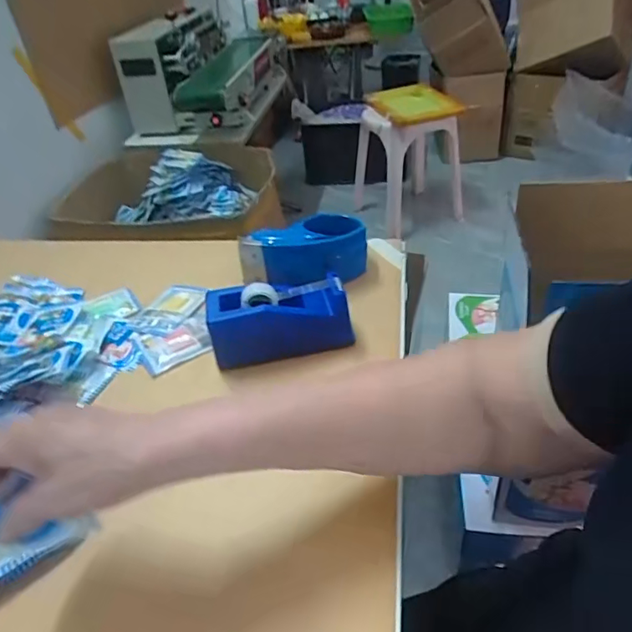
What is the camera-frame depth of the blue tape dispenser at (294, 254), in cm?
64.9
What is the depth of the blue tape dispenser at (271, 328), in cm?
54.9
